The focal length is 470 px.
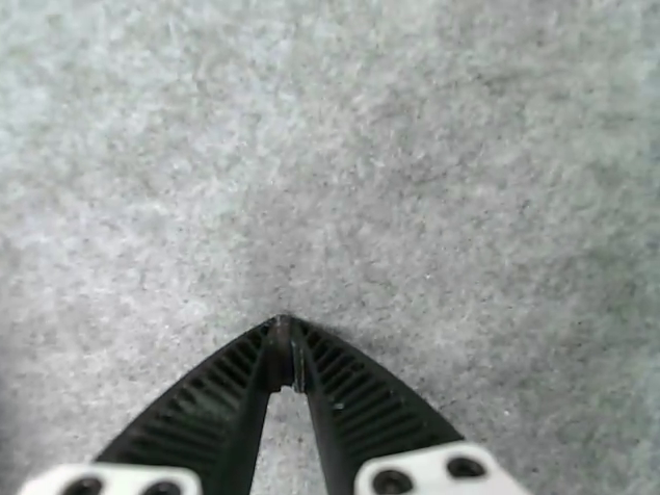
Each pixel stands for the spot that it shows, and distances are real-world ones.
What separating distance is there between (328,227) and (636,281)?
77 millimetres

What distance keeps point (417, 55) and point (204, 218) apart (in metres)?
0.061

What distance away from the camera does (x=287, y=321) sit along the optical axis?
11.8 centimetres

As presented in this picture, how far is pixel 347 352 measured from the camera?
107 millimetres

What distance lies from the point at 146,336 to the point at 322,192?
5.7 centimetres

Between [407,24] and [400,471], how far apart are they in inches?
3.44

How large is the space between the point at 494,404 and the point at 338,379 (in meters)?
0.051

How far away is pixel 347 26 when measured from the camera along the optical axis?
0.102 metres

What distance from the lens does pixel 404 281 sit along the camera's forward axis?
0.383ft

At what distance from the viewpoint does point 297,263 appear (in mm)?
115

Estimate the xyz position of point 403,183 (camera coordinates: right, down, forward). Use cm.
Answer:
(1.7, -1.5, 11.1)

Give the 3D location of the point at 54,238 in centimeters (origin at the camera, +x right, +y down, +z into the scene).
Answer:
(-6.5, -0.2, 11.1)

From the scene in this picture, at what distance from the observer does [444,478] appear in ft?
0.237

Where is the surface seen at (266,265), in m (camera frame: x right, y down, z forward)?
(-0.015, 0.004, 0.115)

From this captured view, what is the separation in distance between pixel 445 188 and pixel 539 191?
0.073 ft

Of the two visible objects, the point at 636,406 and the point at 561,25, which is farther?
the point at 636,406

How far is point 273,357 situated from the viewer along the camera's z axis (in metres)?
0.113

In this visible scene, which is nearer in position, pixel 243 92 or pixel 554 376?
pixel 243 92

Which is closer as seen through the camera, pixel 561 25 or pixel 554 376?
pixel 561 25

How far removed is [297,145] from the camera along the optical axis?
108 millimetres

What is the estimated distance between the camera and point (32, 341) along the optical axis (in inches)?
4.63
